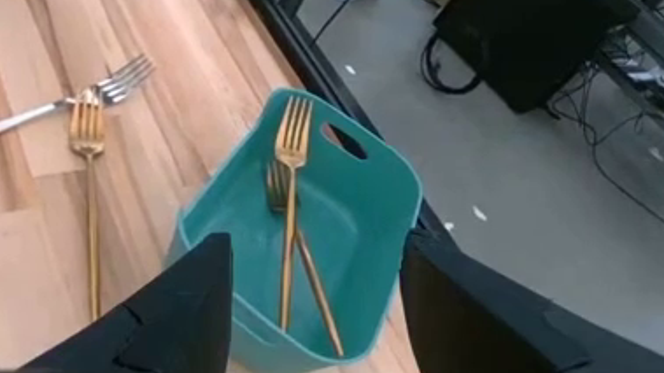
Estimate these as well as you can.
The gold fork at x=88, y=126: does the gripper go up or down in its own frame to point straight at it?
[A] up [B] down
B
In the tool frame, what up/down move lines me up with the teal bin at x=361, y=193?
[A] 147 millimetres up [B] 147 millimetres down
B
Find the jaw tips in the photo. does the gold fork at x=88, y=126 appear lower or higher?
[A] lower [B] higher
B
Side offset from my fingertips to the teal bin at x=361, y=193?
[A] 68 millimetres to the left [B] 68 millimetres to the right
B
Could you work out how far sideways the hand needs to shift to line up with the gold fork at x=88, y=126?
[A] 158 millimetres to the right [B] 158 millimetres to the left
B
